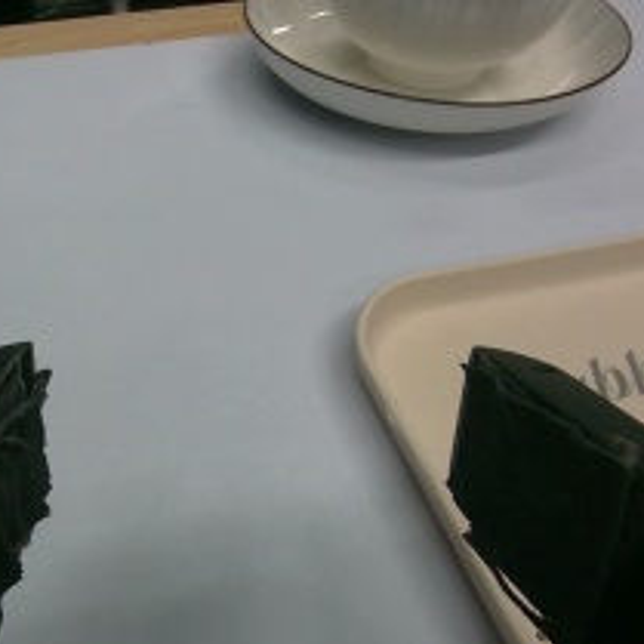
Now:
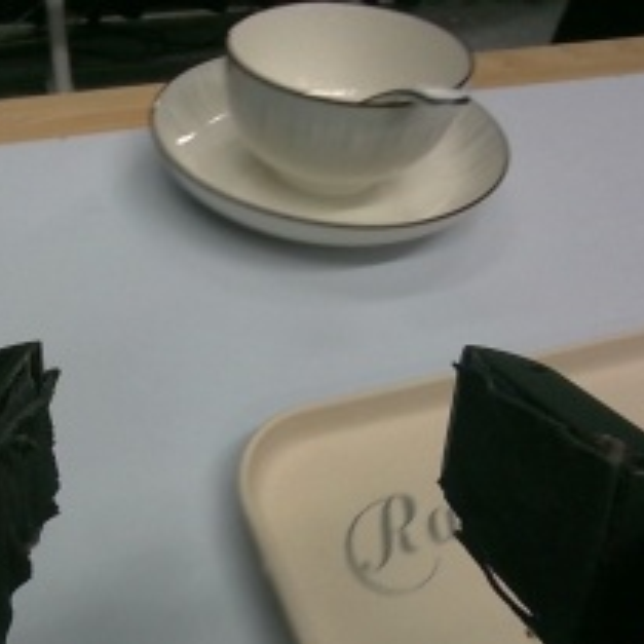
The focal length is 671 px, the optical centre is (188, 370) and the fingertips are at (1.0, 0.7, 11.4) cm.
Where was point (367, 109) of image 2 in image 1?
out of view
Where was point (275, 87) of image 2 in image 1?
out of view
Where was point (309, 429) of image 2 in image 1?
[419, 302]
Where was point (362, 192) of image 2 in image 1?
[474, 81]
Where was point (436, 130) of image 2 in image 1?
[553, 9]
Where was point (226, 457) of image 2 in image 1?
[339, 330]
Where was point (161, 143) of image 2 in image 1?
[256, 32]
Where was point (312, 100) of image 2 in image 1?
out of view
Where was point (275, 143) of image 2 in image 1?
[381, 25]
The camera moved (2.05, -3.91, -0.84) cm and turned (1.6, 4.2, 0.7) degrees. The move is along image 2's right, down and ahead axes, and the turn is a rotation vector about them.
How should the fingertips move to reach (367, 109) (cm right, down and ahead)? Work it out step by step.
In image 1: out of view, so can't triangulate
Depth by eye ≈ 27.1 cm
Right of the camera = (x - centre x) · depth / focal length = (367 - 188) · 27.1 / 671 = 7.2 cm
Down from the camera = (y - centre y) · depth / focal length = (109 - 370) · 27.1 / 671 = -10.5 cm
From the fingertips = (right, down, depth) - fingertips = (7.2, -10.5, 27.1) - (1.0, 0.7, 11.4) = (6.2, -11.2, 15.7) cm
If I closed now, would that point be between the fingertips? no
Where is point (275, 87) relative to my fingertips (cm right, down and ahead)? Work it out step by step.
In image 1: out of view, so can't triangulate
Depth by eye ≈ 27.9 cm
Right of the camera = (x - centre x) · depth / focal length = (275 - 188) · 27.9 / 671 = 3.6 cm
Down from the camera = (y - centre y) · depth / focal length = (87 - 370) · 27.9 / 671 = -11.8 cm
From the fingertips = (right, down, depth) - fingertips = (3.6, -11.8, 27.9) - (1.0, 0.7, 11.4) = (2.6, -12.5, 16.5) cm
If I closed now, would that point be between the fingertips? no
